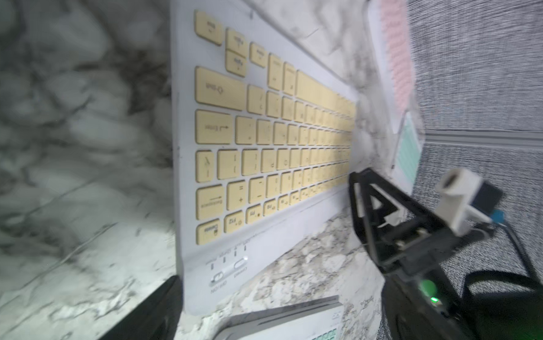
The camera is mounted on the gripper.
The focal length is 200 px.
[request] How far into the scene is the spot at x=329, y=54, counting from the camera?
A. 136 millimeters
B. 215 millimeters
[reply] B
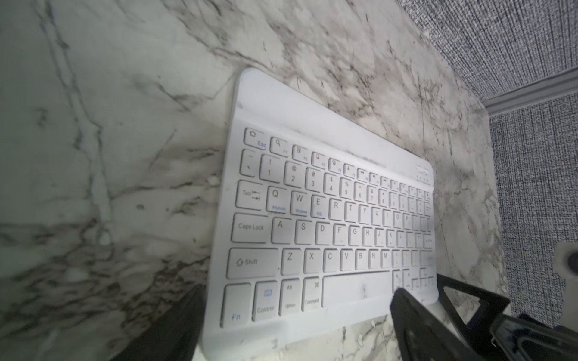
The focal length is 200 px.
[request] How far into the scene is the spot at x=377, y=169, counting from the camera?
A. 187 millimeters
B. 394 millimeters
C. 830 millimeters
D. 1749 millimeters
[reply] A
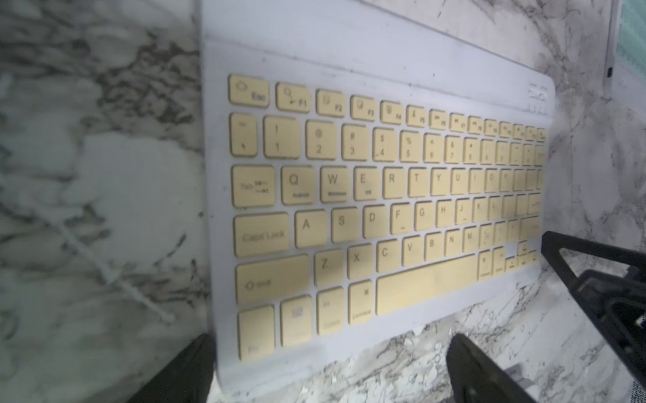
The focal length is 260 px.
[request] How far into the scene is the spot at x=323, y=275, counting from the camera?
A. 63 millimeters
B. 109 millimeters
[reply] B
